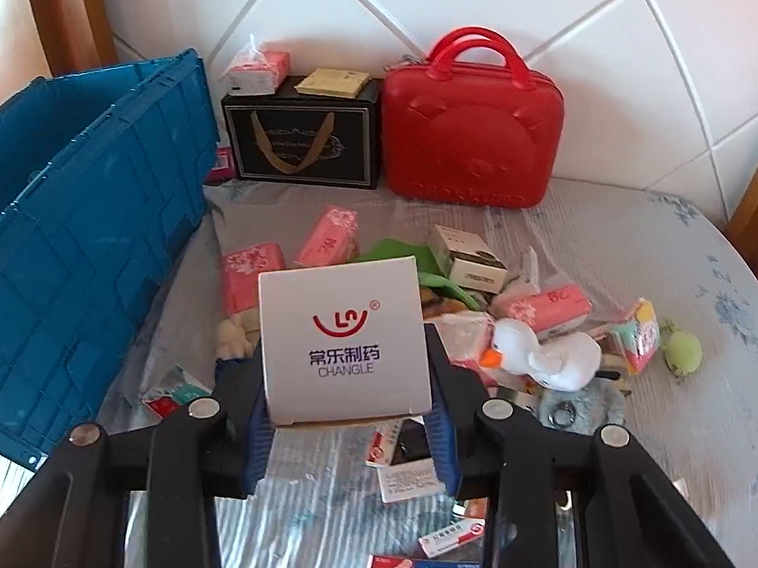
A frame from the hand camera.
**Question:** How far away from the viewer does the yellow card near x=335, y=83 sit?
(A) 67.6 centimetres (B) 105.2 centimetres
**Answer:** A

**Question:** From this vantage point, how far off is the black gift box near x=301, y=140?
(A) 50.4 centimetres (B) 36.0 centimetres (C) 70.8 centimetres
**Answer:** C

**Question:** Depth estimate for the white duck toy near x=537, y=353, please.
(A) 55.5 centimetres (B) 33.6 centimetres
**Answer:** B

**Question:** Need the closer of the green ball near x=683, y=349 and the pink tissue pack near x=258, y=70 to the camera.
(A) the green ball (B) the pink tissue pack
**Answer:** A

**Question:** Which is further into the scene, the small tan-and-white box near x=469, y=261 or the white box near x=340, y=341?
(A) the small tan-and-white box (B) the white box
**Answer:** A

